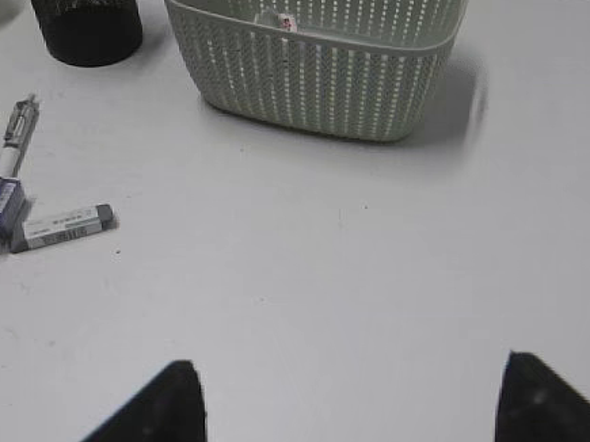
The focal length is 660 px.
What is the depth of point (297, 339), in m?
0.398
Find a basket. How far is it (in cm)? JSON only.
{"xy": [318, 52], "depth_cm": 43.7}
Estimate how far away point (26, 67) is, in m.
0.532
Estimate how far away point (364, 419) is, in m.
0.370
